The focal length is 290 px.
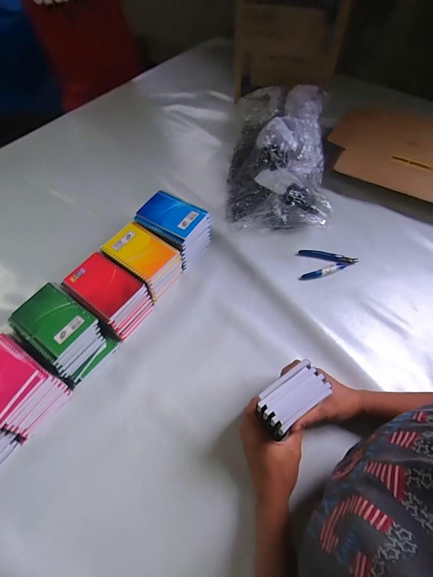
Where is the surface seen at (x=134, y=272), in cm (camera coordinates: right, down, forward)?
(-15.1, -3.0, 53.5)

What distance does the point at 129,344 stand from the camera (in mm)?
550

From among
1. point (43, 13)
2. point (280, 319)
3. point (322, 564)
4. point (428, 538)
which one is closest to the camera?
point (428, 538)

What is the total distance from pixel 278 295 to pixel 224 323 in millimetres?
121

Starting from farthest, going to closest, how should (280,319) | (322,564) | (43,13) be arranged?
(43,13) > (280,319) > (322,564)

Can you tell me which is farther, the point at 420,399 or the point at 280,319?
the point at 280,319

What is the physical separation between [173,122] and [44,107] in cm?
125.9

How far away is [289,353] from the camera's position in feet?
1.73

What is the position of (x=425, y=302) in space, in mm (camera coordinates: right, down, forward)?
(394, 26, 550)

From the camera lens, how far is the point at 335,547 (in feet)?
0.76

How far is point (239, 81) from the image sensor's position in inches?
35.52

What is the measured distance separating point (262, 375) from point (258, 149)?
0.48 metres

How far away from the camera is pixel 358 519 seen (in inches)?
9.16

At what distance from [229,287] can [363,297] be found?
0.26 meters

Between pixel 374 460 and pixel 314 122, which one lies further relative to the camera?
pixel 314 122

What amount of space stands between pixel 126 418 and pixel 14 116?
1.92 metres

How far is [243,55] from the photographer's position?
2.756 ft

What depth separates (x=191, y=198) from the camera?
0.72 m

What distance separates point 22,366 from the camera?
1.466 ft

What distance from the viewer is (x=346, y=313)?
0.55 metres

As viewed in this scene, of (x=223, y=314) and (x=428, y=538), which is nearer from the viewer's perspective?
(x=428, y=538)

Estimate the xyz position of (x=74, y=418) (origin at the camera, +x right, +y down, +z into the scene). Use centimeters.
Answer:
(-23.6, 21.7, 48.5)

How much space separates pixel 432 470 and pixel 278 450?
20.9 centimetres
